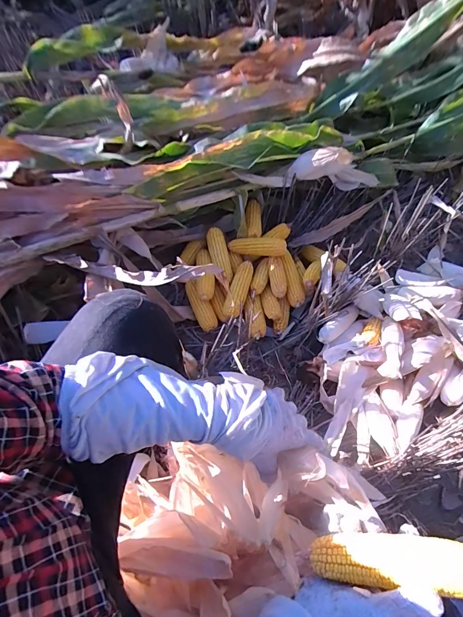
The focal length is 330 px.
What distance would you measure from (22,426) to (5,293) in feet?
1.99

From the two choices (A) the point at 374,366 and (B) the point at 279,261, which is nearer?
(A) the point at 374,366

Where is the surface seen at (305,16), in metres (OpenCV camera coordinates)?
(0.328, -1.140, 1.473)

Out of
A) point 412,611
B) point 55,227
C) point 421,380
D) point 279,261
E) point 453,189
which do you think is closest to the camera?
point 412,611

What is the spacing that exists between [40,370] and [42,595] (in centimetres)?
19.4

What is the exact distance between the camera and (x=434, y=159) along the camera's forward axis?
1123 mm

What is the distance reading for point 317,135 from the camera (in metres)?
0.94

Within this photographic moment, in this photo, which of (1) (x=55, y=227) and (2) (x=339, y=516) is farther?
(1) (x=55, y=227)

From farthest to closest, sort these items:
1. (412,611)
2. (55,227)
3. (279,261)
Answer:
(279,261) > (55,227) > (412,611)

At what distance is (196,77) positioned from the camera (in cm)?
119.0

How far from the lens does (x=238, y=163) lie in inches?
36.10

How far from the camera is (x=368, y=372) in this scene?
829 mm

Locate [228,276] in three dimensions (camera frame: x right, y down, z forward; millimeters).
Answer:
(7, -75, 957)

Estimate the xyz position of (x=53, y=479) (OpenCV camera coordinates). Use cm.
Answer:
(-19.9, 20.4, 39.4)

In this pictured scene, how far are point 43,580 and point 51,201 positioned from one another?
76.1 centimetres

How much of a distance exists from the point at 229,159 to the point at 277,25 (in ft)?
3.29

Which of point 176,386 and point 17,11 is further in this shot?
point 17,11

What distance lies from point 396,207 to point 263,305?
54.3 centimetres

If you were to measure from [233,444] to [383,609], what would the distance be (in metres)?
0.23

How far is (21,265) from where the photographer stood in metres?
0.83

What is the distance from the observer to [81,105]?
3.368ft

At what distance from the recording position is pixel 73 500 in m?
0.38

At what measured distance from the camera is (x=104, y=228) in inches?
33.92
